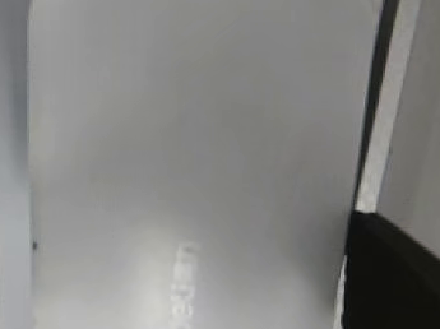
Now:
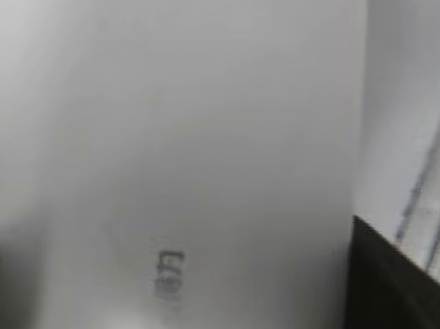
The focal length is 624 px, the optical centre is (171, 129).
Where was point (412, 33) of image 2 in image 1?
out of view
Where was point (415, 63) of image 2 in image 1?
out of view
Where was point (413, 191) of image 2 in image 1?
out of view
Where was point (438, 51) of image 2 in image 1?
out of view
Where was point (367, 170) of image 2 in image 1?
out of view
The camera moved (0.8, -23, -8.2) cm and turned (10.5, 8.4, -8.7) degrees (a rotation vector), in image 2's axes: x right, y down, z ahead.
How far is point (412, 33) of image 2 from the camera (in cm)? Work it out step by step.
Match in image 1: out of view, so can't triangulate
Estimated depth ~ 18.1 cm
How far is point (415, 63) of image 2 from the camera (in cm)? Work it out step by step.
Match in image 1: out of view, so can't triangulate
Estimated depth ~ 18.2 cm
